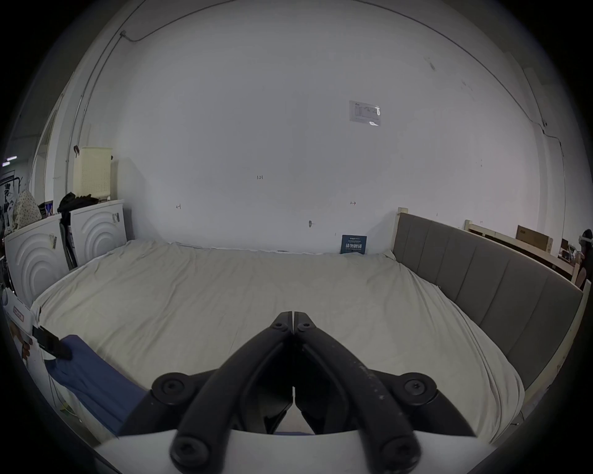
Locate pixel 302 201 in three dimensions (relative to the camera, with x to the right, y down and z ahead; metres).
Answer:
(0.039, -0.233, 1.104)

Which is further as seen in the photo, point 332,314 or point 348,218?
point 348,218

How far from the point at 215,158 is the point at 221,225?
46.5 cm

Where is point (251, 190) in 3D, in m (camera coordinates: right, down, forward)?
(-0.290, -0.303, 1.089)

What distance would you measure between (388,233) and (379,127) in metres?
0.754

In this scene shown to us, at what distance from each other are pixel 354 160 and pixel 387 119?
0.422 meters

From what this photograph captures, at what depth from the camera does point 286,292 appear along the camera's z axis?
64.1 cm

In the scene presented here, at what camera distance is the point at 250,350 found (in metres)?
0.066

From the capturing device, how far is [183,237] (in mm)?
1177

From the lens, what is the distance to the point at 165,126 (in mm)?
942

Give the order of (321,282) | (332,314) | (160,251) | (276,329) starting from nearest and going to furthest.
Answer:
(276,329) < (332,314) < (321,282) < (160,251)

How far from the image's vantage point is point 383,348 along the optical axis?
1.221ft

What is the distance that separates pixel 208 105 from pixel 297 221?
107.3 centimetres

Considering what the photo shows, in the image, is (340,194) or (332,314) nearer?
(332,314)

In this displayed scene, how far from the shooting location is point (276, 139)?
100.1cm

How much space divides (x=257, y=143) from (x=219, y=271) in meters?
0.807

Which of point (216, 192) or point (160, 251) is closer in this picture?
point (160, 251)

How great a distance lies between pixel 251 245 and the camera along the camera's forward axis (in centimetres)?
117.9

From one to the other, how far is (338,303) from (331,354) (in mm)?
570

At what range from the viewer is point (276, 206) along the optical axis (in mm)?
1114

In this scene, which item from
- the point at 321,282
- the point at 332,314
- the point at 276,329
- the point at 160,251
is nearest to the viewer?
the point at 276,329

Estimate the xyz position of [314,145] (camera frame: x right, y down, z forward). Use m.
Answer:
(0.115, -0.580, 1.010)

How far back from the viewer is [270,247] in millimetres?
1182
